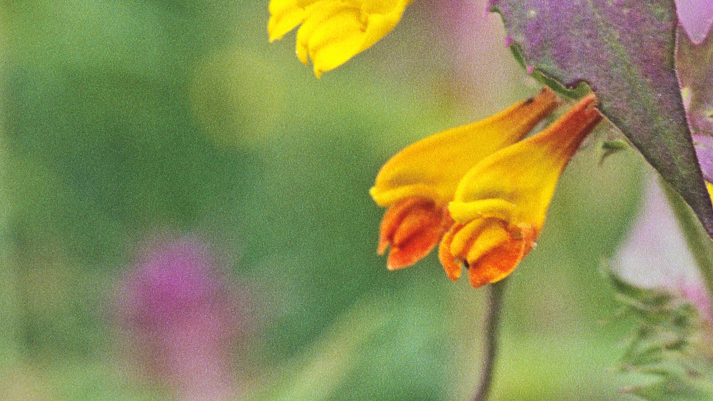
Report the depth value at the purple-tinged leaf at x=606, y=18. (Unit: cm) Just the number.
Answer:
14.3
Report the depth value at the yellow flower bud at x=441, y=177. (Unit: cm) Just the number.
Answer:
15.8
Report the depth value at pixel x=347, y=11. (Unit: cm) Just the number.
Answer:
15.4
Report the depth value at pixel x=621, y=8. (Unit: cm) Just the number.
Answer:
14.3
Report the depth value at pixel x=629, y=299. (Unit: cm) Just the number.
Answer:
16.6
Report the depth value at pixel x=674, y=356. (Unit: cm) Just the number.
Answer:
16.4
